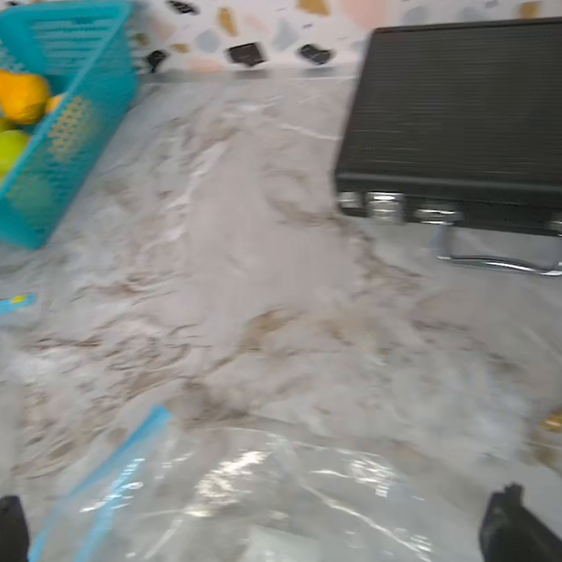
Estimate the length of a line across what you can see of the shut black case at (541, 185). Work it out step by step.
Real size ≈ 22.7 cm
Edge pixels: (532, 19), (547, 277)
Size in pixels = sqrt((547 - 532)^2 + (277 - 19)^2) = 258 px
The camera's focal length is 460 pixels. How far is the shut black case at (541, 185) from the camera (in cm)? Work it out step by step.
Distance from the camera = focal length * real size / size in pixels = 460 * 22.7 / 258 = 40.5 cm
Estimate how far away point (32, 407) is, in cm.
44.9
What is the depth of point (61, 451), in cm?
41.8
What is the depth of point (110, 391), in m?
0.434
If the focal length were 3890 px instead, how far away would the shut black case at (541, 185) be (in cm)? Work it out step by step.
Distance from the camera = focal length * real size / size in pixels = 3890 * 22.7 / 258 = 342.3 cm
